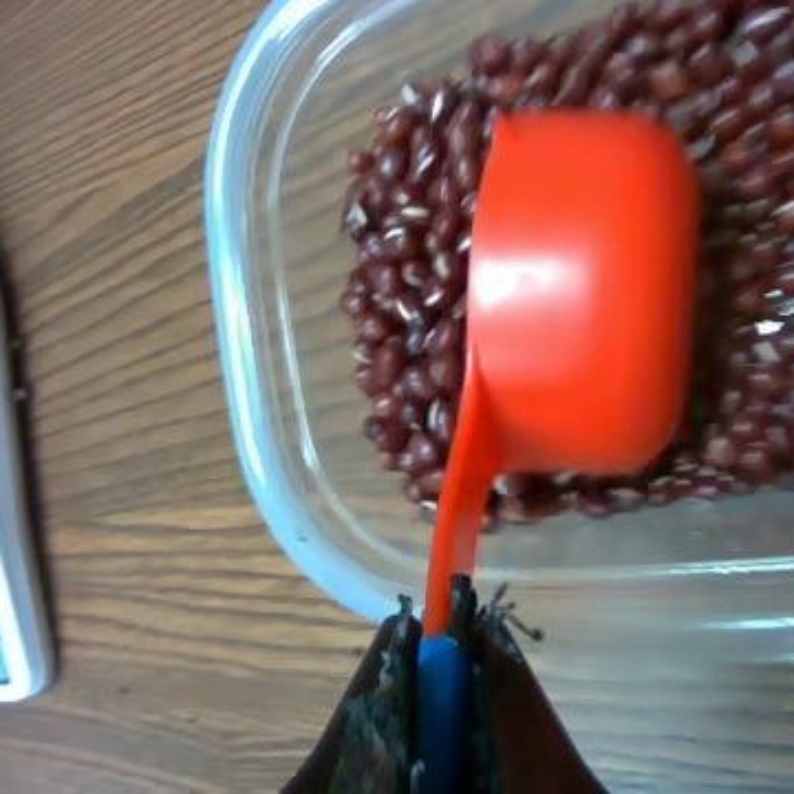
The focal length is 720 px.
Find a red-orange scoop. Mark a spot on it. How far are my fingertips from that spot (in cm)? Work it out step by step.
Where the fingertips would meet: at (464, 657), depth ≈ 9.5 cm
Red-orange scoop: at (587, 201), depth ≈ 10.0 cm
Ahead = object depth − fingertip depth = 10.0 − 9.5 = 0.5 cm
Right of the fingertips ≈ 1.7 cm
Down from the fingertips ≈ -6.2 cm
Total distance = √(ahead² + right² + down²) = √(0.5² + 1.7² + (-6.2)²) = 6.4 cm
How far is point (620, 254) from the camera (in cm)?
9.9
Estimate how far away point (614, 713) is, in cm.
17.3
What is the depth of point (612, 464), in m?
0.112
